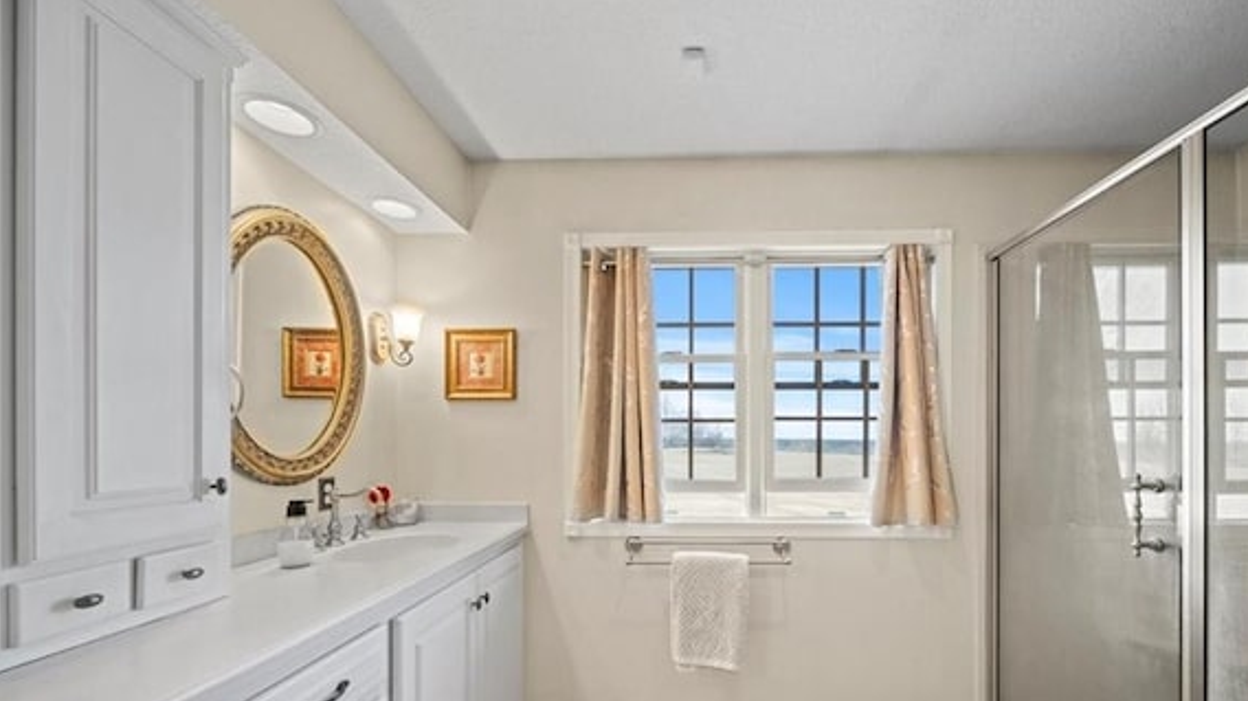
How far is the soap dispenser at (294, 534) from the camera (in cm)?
192.7
